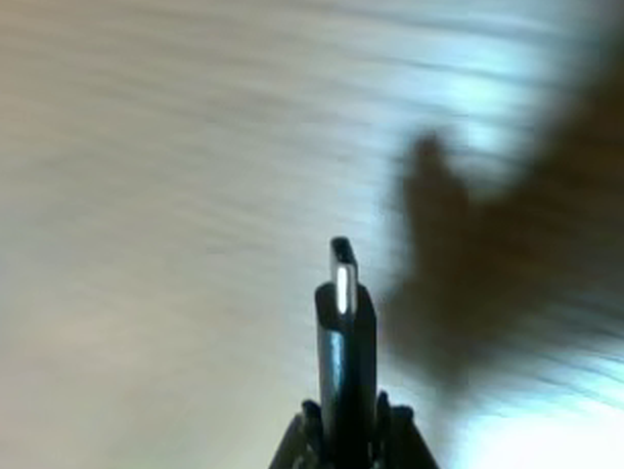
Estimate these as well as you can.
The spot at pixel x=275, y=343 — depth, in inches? roughly 4.7 inches
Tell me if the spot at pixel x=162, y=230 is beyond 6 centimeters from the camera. yes
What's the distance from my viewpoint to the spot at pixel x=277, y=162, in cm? roughly 9.5 centimeters
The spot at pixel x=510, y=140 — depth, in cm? roughly 7.4 centimeters
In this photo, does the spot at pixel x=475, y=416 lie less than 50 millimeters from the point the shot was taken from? no
